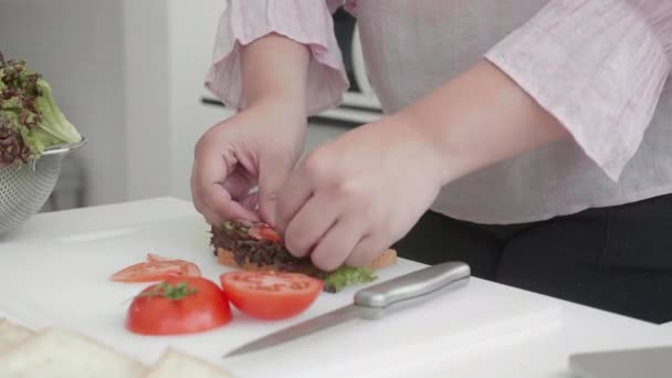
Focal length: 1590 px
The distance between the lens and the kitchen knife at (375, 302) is 40.3 inches.
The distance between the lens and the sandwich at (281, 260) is 44.8 inches.
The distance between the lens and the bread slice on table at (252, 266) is 45.6 inches.
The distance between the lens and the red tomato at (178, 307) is 40.2 inches.
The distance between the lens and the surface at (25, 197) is 51.4 inches.
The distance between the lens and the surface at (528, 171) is 48.1 inches.
